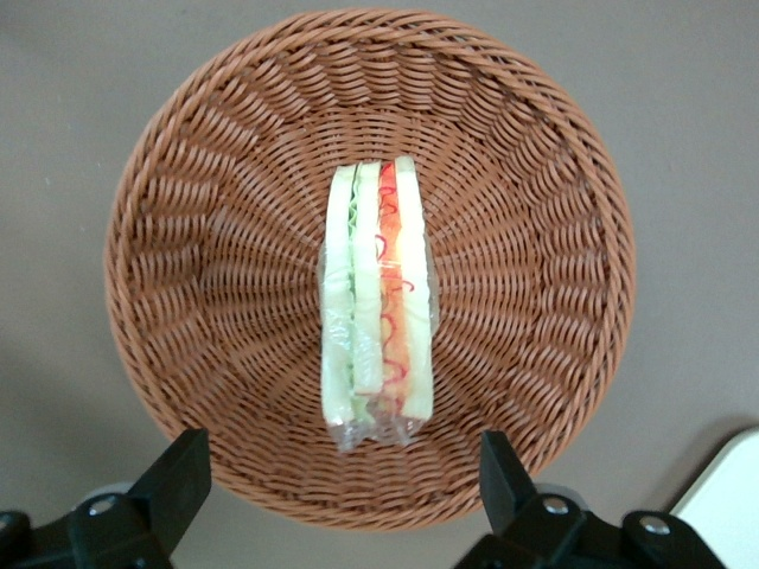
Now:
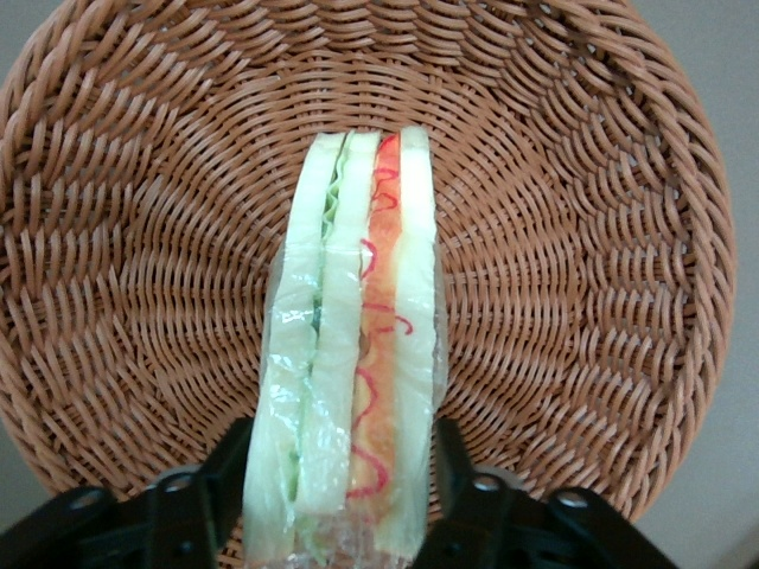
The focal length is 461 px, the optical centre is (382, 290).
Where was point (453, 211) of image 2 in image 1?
[437, 212]
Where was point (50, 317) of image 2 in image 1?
[159, 313]
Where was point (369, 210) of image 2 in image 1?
[378, 215]
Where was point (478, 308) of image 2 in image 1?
[462, 280]
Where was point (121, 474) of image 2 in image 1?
[214, 425]
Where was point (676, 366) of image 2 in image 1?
[603, 305]
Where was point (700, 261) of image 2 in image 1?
[606, 230]
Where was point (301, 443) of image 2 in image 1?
[353, 357]
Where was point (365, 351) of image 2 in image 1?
[385, 304]
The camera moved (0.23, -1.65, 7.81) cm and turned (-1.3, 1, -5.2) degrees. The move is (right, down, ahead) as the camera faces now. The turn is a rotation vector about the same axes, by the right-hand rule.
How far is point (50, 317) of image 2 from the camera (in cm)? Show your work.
In image 1: (159, 313)
Lens distortion: small
Without the rotation = (159, 313) rotated by (1.3, -1, 5.2) degrees = (148, 282)
Parallax in x = 148 - 50 = 98 px
Pixels from centre = 148 - 382 = -234 px
Depth = (focal length × move right - pixels from centre × move ahead) / parallax = (461 × 0.23 - (-234) × 7.81) / 98 = (106.03 - (-1827.54)) / 98 = 1933.57 / 98 = 19.7 cm
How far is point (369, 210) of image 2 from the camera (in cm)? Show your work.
In image 1: (378, 215)
Lens distortion: small
Without the rotation = (378, 215) rotated by (1.3, -1, 5.2) degrees = (377, 204)
Parallax in x = 377 - 369 = 8 px, too small to triangulate
Estimated depth ≈ 15.1 cm
